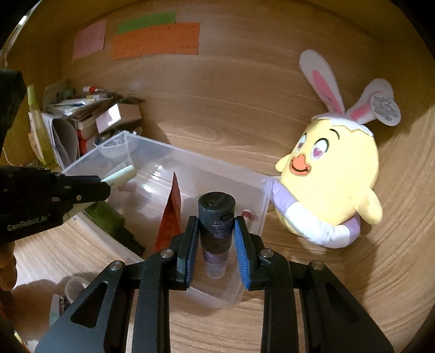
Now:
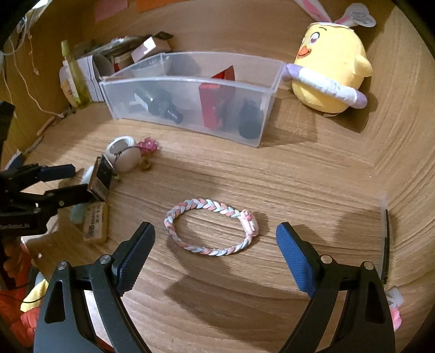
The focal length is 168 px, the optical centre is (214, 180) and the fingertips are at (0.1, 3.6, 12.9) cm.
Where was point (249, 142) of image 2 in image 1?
[206, 302]
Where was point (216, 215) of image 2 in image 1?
out of view
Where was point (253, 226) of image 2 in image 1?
out of view
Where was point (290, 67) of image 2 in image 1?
[277, 194]
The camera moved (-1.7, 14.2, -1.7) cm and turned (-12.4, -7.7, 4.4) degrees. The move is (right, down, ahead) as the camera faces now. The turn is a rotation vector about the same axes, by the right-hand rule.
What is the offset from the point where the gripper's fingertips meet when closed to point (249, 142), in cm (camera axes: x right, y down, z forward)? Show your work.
Match in image 1: (206, 302)
Lens distortion: too large to triangulate
Estimated depth ≈ 18.3 cm
Right of the camera ≈ 4.0 cm
Down from the camera ≈ -4.3 cm
Offset = (right, down, depth) - fingertips = (4.0, -4.3, 18.3) - (0.1, 3.6, 12.9) = (3.9, -7.9, 5.4) cm
Between the fingers? no
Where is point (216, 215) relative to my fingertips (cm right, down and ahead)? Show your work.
Match in image 1: out of view, so can't triangulate
Estimated depth ≈ 13.8 cm
Right of the camera = (x - centre x) × depth / focal length = (216 - 214) × 13.8 / 168 = 0.2 cm
Down from the camera = (y - centre y) × depth / focal length = (215 - 180) × 13.8 / 168 = 2.9 cm
Offset = (right, down, depth) - fingertips = (0.2, 2.9, 13.8) - (0.1, 3.6, 12.9) = (0.1, -0.7, 0.9) cm
Between the fingers? maybe
